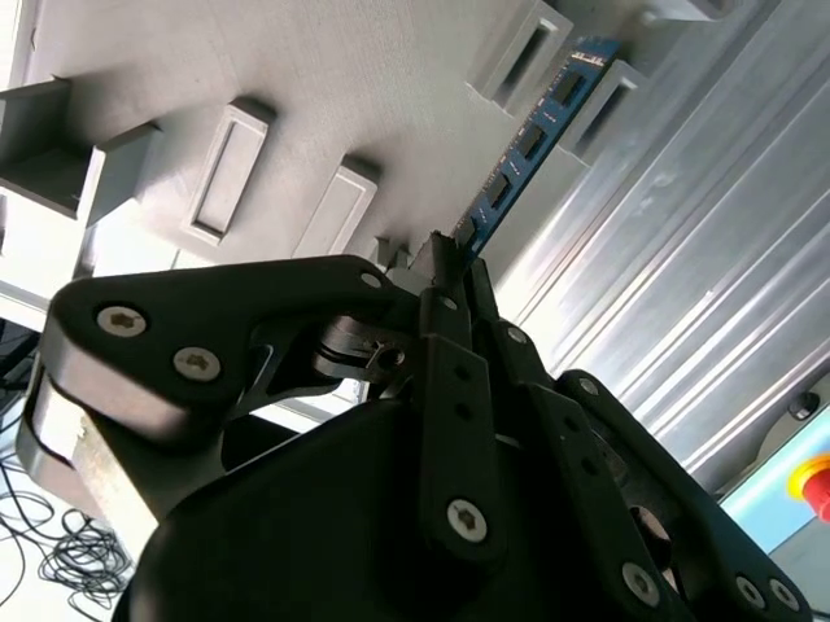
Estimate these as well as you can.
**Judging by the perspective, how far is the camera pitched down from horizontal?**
about 58 degrees

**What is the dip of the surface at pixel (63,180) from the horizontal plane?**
about 87 degrees

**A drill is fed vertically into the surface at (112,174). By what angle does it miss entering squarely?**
about 87 degrees

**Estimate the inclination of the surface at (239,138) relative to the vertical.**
about 85 degrees

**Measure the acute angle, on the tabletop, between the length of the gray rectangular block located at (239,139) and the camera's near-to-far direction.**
about 34 degrees

